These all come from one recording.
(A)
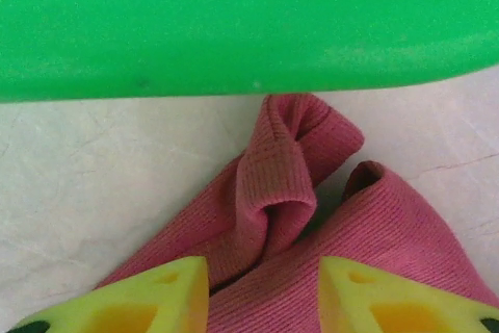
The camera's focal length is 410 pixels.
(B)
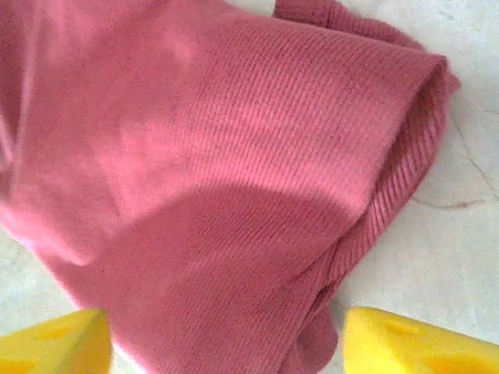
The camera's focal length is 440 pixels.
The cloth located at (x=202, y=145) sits 7cm from the gripper's fingertips.
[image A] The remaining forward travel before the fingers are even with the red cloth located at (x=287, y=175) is 3cm.
